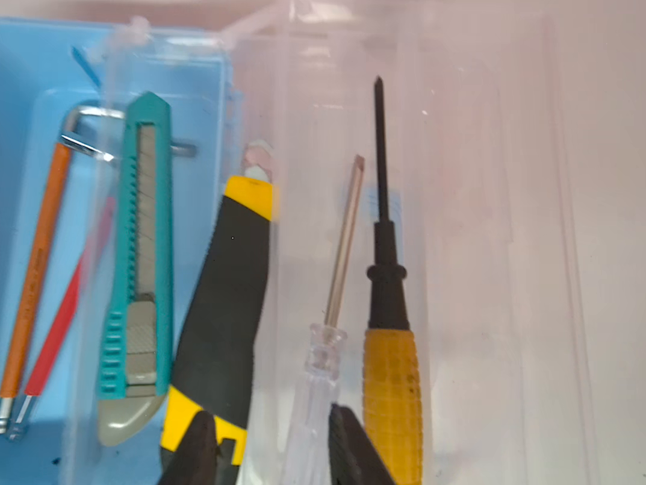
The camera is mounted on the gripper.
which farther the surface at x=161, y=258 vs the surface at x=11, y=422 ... surface at x=11, y=422
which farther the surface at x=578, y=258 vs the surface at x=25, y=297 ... surface at x=578, y=258
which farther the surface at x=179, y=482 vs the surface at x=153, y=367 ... surface at x=153, y=367
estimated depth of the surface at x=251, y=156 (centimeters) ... 20.9
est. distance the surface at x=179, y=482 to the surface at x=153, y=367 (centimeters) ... 12.4
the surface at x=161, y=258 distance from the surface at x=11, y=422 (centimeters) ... 16.0
